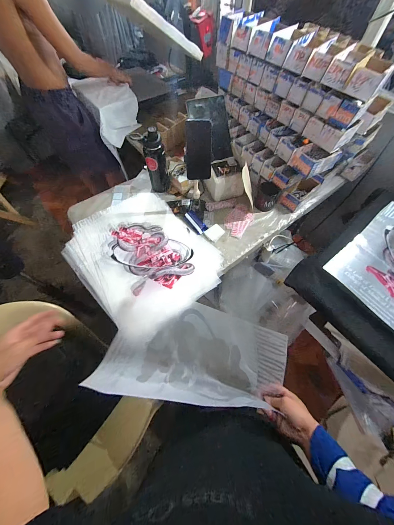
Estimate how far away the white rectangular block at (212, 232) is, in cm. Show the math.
Edges: (207, 240), (221, 226)
Real span parallel to the image plane ≈ 7.5 cm
Span in the image = √((221 − 207)² + (240 − 226)²) = 20 px
Focal length ≈ 220 px
Distance from the camera = focal length × real span / span in the image = 220 × 7.5 / 20 = 82.5 cm
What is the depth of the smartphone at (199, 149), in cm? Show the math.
Edges: (199, 119), (197, 180)
Real span parallel to the image plane ≈ 18.9 cm
Span in the image = √((199 − 197)² + (180 − 119)²) = 61 px
Distance from the camera = focal length × real span / span in the image = 220 × 18.9 / 61 = 68.2 cm
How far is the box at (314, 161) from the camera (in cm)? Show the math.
Edges: (289, 161), (337, 161)
Real span parallel to the image plane ≈ 19.0 cm
Span in the image = 337 − 289 = 48 px
Distance from the camera = focal length × real span / span in the image = 220 × 19.0 / 48 = 87.1 cm
